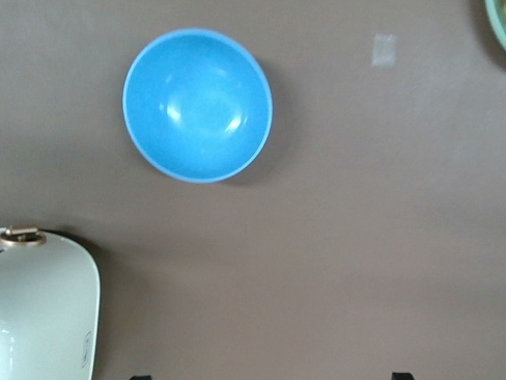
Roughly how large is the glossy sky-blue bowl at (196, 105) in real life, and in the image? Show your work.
Physical size ≈ 13.6 cm
Opposite edges: (197, 29), (197, 182)
Size in pixels = 182 - 29 = 153 px
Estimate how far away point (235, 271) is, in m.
0.469
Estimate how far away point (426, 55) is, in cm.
42.0
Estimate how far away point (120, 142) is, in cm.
42.3
